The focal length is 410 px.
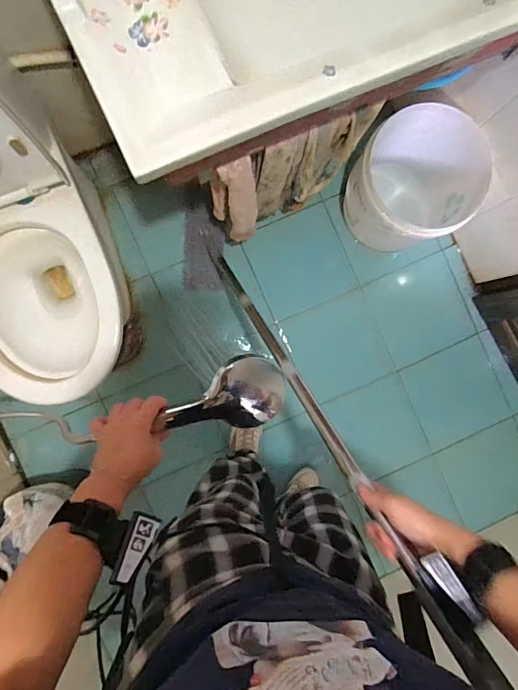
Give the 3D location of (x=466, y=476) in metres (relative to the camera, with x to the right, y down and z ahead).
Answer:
(0.709, 0.449, 1.413)

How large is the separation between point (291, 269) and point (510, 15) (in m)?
0.825

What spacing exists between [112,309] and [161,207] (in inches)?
20.28

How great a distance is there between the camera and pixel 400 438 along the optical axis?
1.301 metres

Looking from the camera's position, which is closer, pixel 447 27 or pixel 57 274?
pixel 447 27

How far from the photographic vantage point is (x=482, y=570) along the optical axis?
411mm

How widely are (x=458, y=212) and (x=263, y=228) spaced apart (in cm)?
54.7

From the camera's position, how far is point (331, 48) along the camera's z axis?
54.6 cm

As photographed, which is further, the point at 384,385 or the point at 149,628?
the point at 384,385

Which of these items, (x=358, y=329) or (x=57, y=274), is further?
(x=358, y=329)

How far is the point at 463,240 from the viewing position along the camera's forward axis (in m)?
1.258

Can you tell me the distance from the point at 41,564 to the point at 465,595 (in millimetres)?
389

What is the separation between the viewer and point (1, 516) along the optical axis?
40.04 inches

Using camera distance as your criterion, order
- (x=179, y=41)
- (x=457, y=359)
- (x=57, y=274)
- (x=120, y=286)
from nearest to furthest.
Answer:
(x=179, y=41), (x=57, y=274), (x=120, y=286), (x=457, y=359)

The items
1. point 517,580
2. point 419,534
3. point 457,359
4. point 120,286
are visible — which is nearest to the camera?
point 517,580

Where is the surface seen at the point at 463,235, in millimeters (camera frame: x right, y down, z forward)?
(613, -328, 1243)

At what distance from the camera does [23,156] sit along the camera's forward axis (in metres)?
0.741

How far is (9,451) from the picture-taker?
122.8 cm

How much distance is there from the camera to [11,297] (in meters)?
1.000

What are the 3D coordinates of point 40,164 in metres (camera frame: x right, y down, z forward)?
(-0.409, -0.340, 0.777)

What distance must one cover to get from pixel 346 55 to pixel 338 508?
737 mm

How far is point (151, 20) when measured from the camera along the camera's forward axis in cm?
53.0

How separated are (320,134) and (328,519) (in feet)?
2.249
